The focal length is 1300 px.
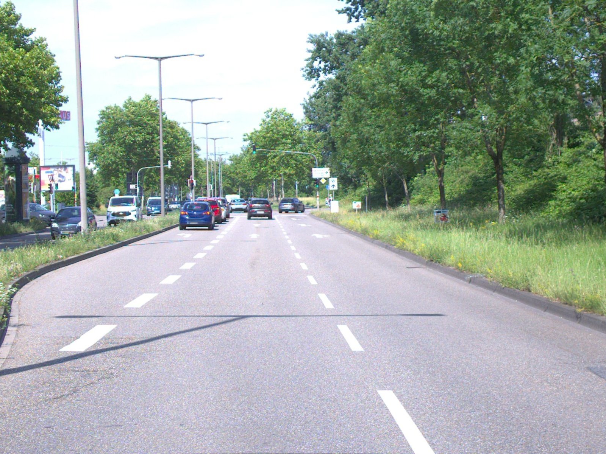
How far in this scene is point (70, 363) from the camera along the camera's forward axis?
12.4m

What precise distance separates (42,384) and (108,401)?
1.05 meters

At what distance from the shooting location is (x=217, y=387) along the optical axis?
1071cm

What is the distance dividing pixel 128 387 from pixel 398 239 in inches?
1387

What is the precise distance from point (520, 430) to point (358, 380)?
8.73ft

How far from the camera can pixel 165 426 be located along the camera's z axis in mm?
8919

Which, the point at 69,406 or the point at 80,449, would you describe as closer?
the point at 80,449

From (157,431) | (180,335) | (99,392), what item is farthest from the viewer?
(180,335)

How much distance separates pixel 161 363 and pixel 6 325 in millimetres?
2360

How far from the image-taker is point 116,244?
136ft

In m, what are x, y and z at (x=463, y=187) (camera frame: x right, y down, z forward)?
(9.34, -2.26, 75.49)

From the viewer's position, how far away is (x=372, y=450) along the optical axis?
8042 mm

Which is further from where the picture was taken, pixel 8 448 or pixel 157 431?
pixel 157 431

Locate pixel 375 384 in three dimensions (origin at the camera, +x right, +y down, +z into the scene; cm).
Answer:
(62, 133, 1106)

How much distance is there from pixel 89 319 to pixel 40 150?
185ft

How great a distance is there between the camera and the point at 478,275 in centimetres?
2600

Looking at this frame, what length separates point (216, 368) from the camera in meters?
12.1

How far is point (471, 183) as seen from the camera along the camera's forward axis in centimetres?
7264

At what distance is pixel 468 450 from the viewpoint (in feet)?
26.5

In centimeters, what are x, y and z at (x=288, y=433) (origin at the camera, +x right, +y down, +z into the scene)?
(-10, 136, 862)

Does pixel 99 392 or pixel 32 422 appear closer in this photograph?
pixel 32 422

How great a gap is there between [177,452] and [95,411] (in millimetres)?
1710

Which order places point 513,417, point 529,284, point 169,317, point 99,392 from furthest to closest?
point 529,284
point 169,317
point 99,392
point 513,417
